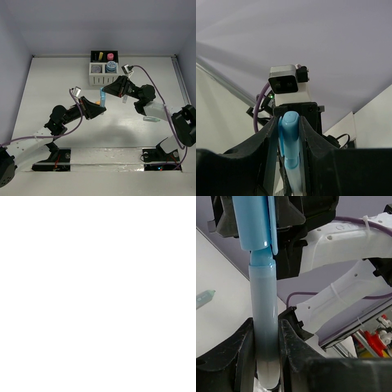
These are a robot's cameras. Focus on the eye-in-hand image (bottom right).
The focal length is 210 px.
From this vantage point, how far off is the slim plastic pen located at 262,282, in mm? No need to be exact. 107 millimeters
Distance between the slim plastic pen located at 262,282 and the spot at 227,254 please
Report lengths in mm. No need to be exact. 698 millimeters
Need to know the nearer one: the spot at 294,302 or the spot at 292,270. the spot at 292,270
